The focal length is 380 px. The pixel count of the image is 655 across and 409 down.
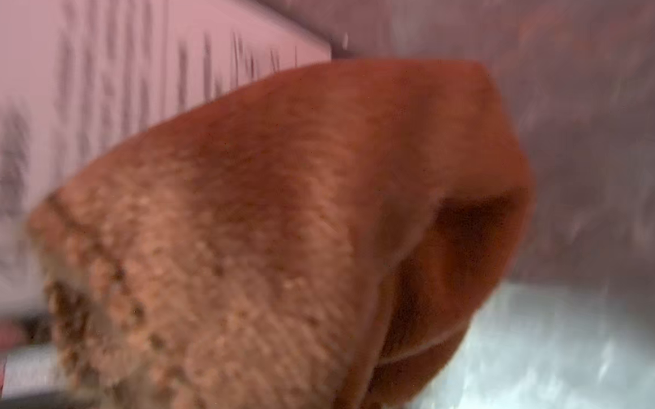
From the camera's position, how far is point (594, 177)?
0.14 metres

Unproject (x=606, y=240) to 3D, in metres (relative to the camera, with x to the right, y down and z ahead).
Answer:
(0.096, 0.011, 0.143)

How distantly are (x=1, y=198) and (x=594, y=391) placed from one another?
0.18 m

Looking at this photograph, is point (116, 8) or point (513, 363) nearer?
point (116, 8)

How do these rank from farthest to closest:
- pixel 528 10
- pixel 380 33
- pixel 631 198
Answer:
pixel 380 33
pixel 528 10
pixel 631 198

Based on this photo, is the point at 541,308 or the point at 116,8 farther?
the point at 541,308

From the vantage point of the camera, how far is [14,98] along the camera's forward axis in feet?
0.23

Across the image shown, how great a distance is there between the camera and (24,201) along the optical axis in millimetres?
71

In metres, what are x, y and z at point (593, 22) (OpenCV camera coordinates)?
(0.098, -0.064, 0.147)

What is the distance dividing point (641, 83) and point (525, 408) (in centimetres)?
11.6

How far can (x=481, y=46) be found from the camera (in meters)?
0.17

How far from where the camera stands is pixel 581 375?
14.6cm

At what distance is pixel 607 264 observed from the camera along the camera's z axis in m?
0.14

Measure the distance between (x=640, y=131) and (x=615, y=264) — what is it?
43 mm

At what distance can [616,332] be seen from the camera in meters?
0.14

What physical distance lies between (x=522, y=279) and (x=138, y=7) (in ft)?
0.52

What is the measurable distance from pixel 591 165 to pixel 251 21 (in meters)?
0.13

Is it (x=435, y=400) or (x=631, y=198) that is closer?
(x=631, y=198)

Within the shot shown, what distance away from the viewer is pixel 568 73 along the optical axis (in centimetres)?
15.1

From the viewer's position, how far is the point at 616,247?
0.462 ft

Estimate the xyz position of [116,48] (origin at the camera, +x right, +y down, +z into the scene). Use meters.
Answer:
(-0.051, -0.035, 0.086)

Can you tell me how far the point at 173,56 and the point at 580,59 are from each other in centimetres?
14.6

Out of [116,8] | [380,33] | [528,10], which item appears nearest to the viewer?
[116,8]
